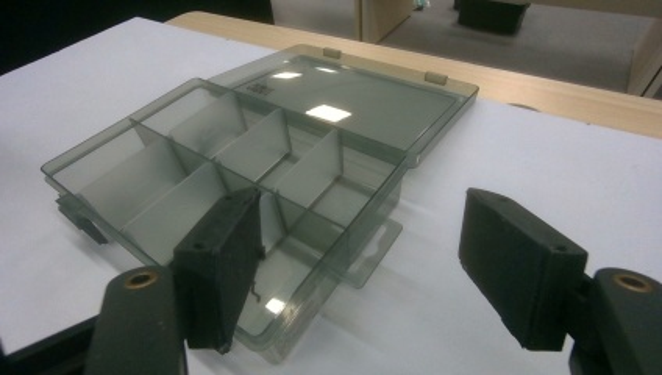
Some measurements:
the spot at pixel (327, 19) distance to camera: 2110 millimeters.
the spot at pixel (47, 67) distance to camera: 409 millimeters.
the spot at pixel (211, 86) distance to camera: 276 millimeters.
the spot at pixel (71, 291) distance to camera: 201 millimeters.
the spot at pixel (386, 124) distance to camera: 281 millimeters.
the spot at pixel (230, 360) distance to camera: 168 millimeters.
